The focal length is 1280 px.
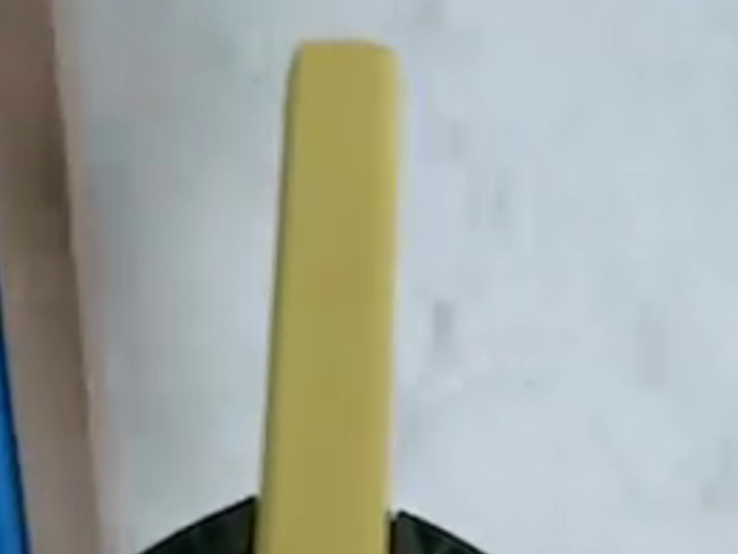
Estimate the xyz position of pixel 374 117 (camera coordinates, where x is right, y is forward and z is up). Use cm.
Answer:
(0.0, 11.5, 1.4)

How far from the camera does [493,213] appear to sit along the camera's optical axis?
0.162 meters

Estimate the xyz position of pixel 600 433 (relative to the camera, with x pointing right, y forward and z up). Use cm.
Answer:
(3.1, 17.4, -2.1)

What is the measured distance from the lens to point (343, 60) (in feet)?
0.382

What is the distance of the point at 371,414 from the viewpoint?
4.29 inches

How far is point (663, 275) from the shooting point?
0.539 ft

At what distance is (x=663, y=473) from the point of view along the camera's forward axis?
0.577 ft

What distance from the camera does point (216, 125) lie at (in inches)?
6.23

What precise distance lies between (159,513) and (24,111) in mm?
62

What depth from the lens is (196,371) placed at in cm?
17.3

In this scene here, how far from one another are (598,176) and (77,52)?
65 millimetres

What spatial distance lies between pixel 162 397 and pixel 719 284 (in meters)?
0.075

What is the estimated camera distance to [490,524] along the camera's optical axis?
0.182 meters

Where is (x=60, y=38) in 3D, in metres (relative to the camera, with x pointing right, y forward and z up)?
(-0.037, 0.153, 0.028)

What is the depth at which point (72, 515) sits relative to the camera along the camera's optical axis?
0.582ft

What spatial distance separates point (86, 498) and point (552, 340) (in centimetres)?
6.8

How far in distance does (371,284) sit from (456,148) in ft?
0.167

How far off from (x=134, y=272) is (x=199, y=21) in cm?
3.4
